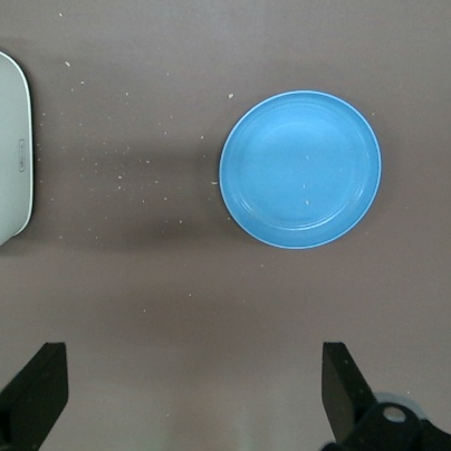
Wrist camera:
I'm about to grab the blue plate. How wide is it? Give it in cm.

19.9 centimeters

